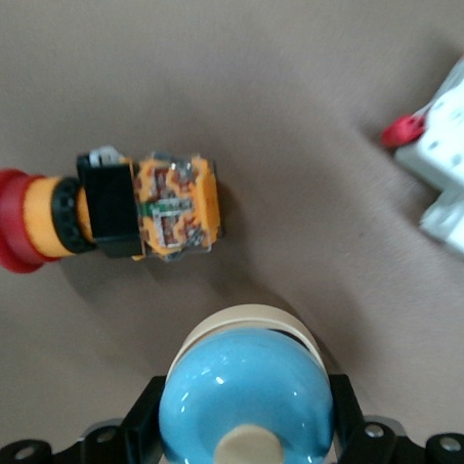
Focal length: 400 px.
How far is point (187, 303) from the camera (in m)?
0.17
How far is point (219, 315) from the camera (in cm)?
14.7
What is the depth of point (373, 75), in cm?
14.4
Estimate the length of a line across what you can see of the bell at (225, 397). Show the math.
True size ≈ 5.4 cm
Opposite edges: (161, 397), (332, 397)
Size in pixels = 332 − 161 = 171 px
